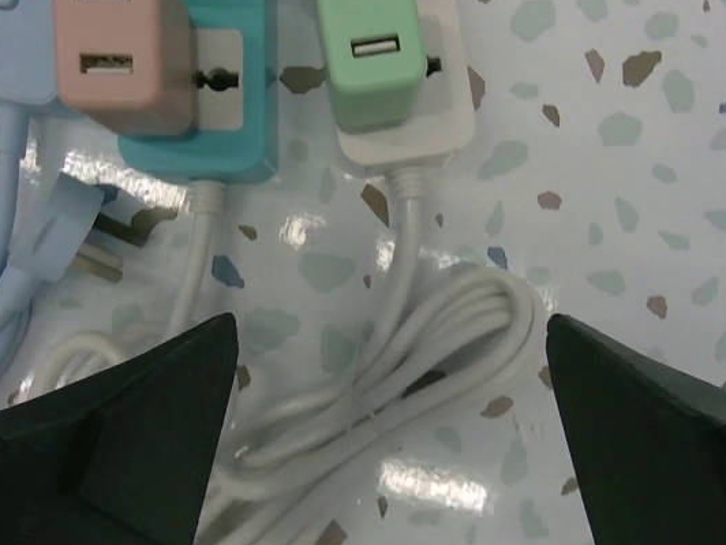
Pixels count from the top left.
[request] How far do you reckon the spot at pixel 670,146 is from the spot at pixel 161,223? Use centimeters. Leave out the unit.
[reply] 21.2
[request] Compute the depth of the spot at pixel 3,153 in camera coordinates. Use centimeters. Leave out the unit.
[reply] 19.2
[request] Report the depth value at the spot at pixel 500,456. Use centimeters. Leave out the unit.
[reply] 22.2
[request] what depth is the spot at pixel 407,381 at
Use centimeters. Leave out the unit.
[reply] 19.6
[request] From the camera, how far is the spot at pixel 161,223? Use centimeters. Leave out the unit.
[reply] 21.2
